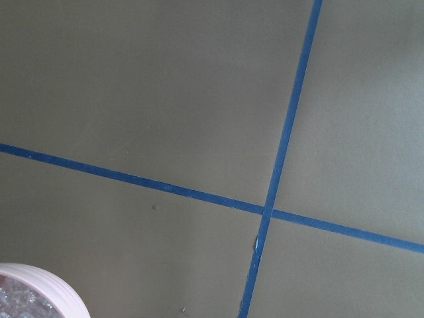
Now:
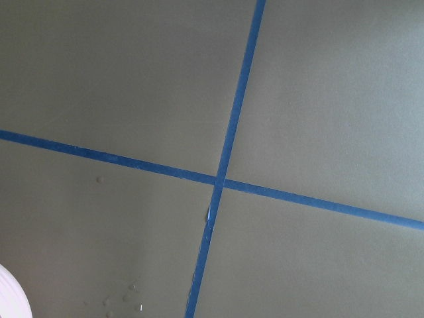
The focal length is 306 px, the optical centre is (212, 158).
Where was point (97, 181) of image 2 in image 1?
[153, 208]
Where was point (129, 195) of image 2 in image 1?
[182, 222]
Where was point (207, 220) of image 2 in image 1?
[255, 248]
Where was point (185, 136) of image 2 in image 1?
[235, 167]
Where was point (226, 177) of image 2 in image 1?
[273, 208]
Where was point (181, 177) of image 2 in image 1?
[230, 206]
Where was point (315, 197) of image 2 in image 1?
[363, 229]
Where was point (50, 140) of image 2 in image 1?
[112, 170]
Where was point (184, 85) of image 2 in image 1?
[235, 119]
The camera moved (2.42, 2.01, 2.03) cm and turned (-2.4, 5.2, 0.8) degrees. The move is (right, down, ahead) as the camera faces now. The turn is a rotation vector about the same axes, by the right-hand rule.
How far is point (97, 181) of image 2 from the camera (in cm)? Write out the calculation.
In image 1: (153, 208)
Lens distortion: small
With the camera's turn undone = (153, 208) rotated by (2.4, -5.2, -0.8) degrees = (125, 197)
Shift in x = 125 - 97 = 28 px
Pixels from centre = 125 - 212 = -87 px
Depth = (focal length * move right - pixels from centre * move ahead) / shift = (306 * 2.42 - (-87) * 2.03) / 28 = (740.52 - (-176.61)) / 28 = 917.13 / 28 = 32.8 cm
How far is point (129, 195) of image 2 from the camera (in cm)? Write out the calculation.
In image 1: (182, 222)
Lens distortion: small
With the camera's turn undone = (182, 222) rotated by (2.4, -5.2, -0.8) degrees = (155, 210)
Shift in x = 155 - 129 = 26 px
Pixels from centre = 155 - 212 = -57 px
Depth = (focal length * move right - pixels from centre * move ahead) / shift = (306 * 2.42 - (-57) * 2.03) / 26 = (740.52 - (-115.71)) / 26 = 856.23 / 26 = 32.9 cm
